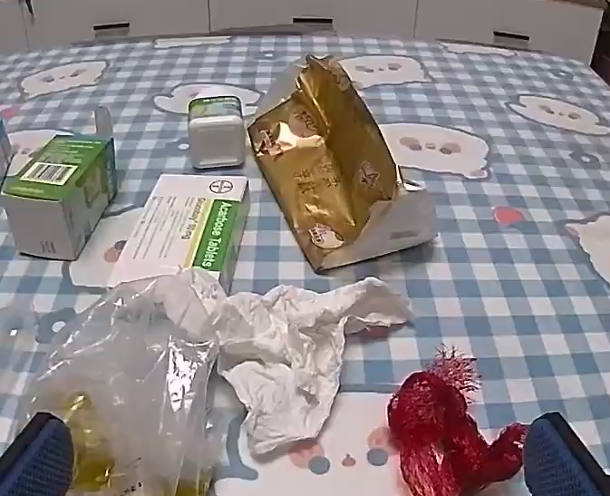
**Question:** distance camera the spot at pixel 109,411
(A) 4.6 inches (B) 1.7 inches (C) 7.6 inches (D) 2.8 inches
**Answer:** C

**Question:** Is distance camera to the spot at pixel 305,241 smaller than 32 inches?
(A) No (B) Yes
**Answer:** B

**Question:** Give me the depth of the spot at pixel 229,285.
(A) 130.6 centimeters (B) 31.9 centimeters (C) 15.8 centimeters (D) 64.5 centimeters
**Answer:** B

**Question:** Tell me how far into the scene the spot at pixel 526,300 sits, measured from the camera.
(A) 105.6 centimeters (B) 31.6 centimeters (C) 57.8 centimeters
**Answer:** B

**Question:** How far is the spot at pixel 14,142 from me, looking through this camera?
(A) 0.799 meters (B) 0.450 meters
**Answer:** B

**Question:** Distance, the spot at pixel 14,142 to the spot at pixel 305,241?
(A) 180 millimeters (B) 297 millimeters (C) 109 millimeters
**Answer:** B

